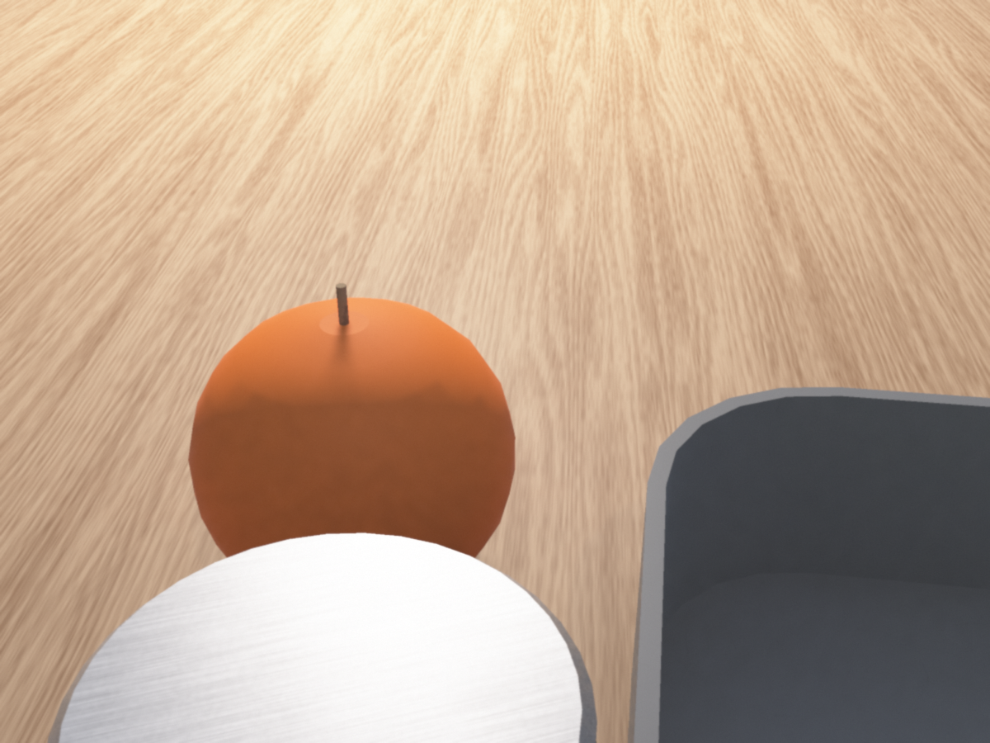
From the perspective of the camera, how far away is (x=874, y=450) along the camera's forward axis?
0.284 meters

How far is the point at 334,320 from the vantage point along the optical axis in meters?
0.276

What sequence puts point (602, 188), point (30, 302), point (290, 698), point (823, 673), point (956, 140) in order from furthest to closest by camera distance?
point (956, 140), point (602, 188), point (30, 302), point (823, 673), point (290, 698)

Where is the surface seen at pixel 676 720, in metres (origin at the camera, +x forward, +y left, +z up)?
(0.265, -0.042, -0.081)

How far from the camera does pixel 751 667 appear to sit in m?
0.278

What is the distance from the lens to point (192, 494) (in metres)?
0.343

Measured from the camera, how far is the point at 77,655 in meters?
0.287

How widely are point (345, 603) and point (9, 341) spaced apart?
1.015 ft

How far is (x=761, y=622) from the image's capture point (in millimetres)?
291

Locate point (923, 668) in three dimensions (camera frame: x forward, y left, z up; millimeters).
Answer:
(278, -104, -72)

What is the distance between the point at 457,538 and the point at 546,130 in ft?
1.246

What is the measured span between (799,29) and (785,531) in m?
0.563

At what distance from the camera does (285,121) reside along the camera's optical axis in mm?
622

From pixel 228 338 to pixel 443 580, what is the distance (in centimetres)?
27.9

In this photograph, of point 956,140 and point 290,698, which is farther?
point 956,140

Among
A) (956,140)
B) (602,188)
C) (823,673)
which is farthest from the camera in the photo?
(956,140)

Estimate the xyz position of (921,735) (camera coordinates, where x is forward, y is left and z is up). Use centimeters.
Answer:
(26.0, -9.7, -8.3)

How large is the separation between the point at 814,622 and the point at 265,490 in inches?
5.62

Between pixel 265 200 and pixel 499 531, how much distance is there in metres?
0.262

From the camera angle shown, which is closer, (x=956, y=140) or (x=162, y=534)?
(x=162, y=534)

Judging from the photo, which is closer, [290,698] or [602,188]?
[290,698]

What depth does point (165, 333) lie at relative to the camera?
425 millimetres

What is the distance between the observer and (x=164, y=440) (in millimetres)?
366
